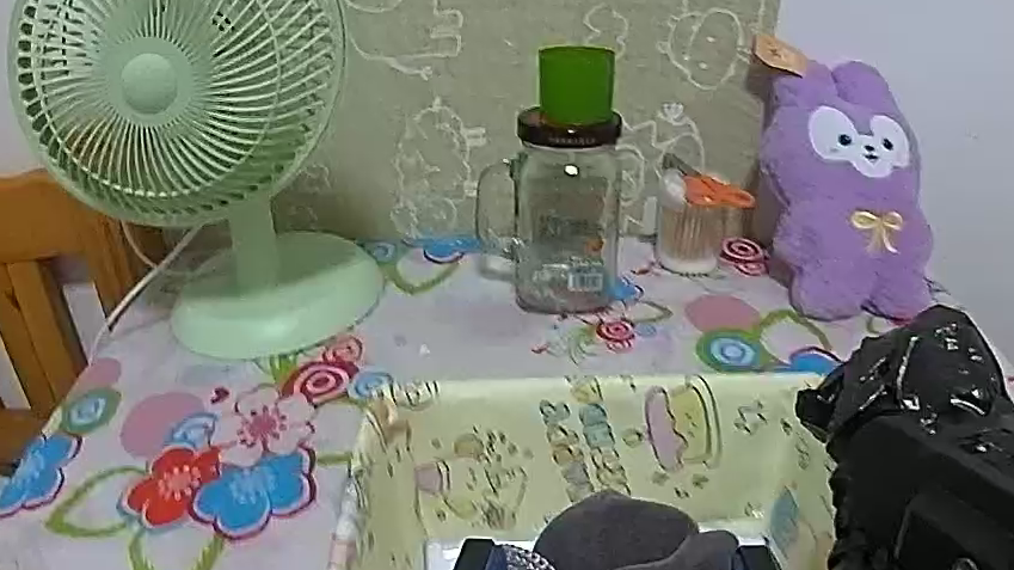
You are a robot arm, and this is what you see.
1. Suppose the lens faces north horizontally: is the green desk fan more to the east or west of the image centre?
West.
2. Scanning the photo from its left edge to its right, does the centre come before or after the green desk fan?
After.
